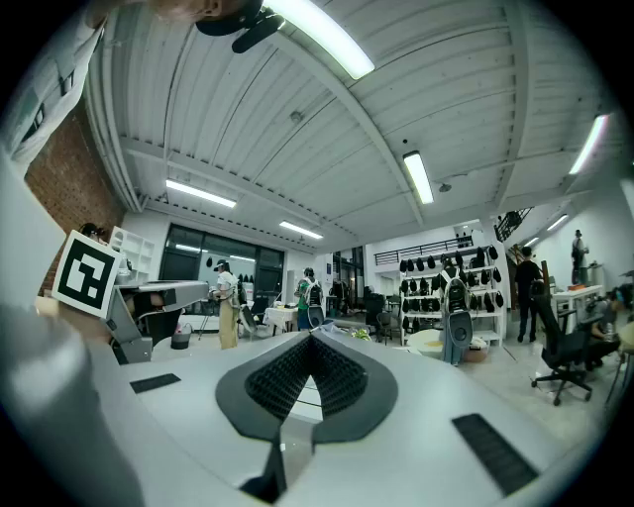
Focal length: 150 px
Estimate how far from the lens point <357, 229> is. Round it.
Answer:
roughly 3.9 m
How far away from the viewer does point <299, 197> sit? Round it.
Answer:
roughly 2.7 m
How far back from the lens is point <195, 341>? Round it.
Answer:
roughly 2.2 m
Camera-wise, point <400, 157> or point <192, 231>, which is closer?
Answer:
point <400, 157>
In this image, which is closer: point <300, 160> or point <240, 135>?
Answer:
point <240, 135>
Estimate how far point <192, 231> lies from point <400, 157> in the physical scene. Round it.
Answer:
roughly 4.6 m
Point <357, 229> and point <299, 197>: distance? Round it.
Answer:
roughly 1.9 m
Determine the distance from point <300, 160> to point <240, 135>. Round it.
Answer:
roughly 0.9 m
